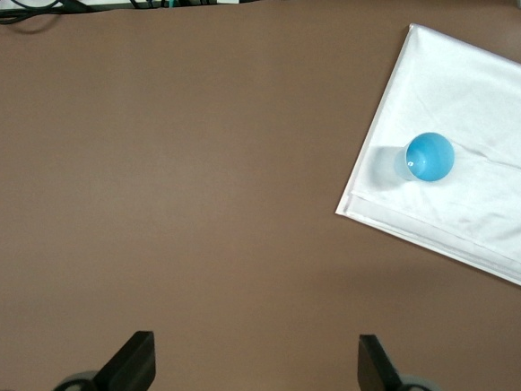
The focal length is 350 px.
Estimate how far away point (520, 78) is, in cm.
59.8
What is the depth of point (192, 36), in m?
0.604
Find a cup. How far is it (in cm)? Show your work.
Pixel: (426, 159)
Edges: (424, 133), (424, 180)
Span in the image = 180 - 133 = 47 px
Real span ≈ 7.4 cm
Depth = focal length × real span / span in the image = 350 × 7.4 / 47 = 55.1 cm
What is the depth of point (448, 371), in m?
0.618
